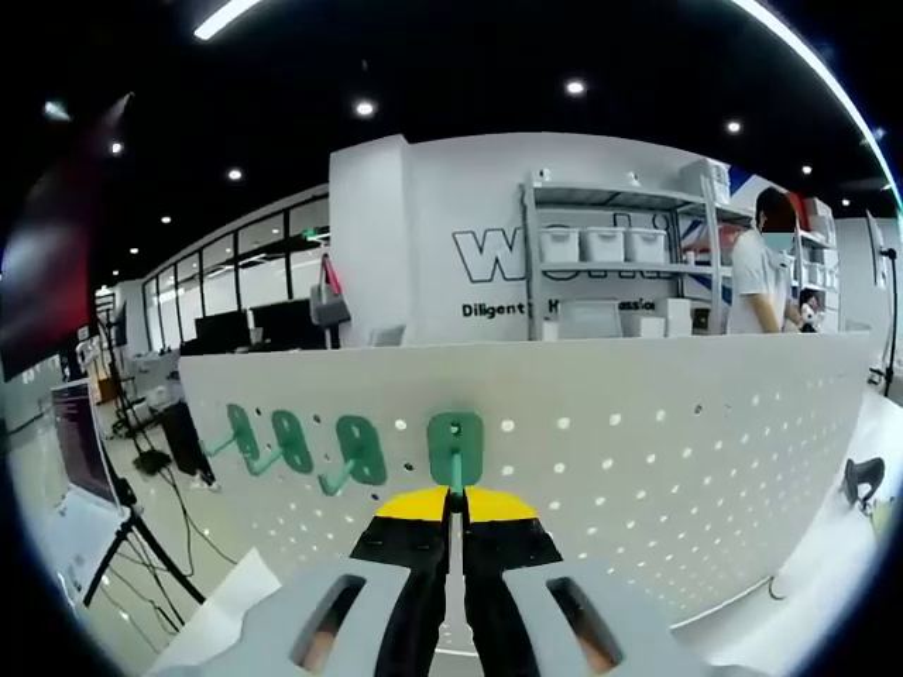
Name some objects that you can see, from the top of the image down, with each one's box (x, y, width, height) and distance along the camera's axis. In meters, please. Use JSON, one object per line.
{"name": "metal shelving unit", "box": [521, 178, 232, 162], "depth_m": 1.896}
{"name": "white storage bin", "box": [539, 226, 41, 36], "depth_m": 1.823}
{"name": "white storage bin", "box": [583, 227, 42, 35], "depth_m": 1.746}
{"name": "white storage bin", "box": [625, 228, 44, 36], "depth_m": 1.667}
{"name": "monitor", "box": [253, 299, 74, 51], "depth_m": 3.017}
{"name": "white storage bin", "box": [559, 300, 63, 40], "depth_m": 1.923}
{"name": "monitor", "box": [195, 310, 56, 44], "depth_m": 2.114}

